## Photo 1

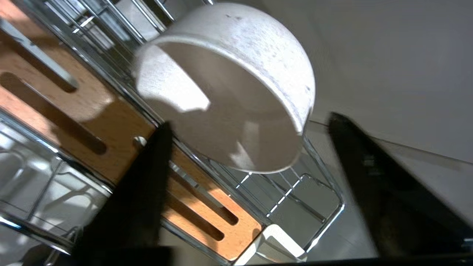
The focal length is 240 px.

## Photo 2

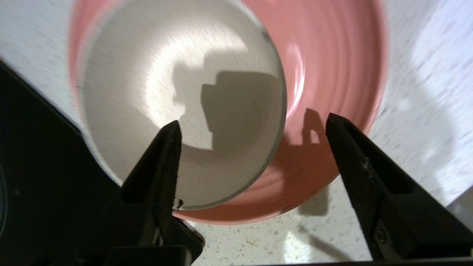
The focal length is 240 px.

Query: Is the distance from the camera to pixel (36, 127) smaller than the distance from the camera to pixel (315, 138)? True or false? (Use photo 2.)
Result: False
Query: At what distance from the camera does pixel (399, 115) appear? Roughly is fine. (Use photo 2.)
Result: 161 mm
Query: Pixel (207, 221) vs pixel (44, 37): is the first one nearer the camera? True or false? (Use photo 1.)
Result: False
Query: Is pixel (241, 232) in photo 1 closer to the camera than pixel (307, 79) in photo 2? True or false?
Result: False
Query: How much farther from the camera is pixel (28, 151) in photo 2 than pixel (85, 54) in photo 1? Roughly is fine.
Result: 88 mm
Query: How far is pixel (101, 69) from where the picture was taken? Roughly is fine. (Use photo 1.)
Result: 135 mm
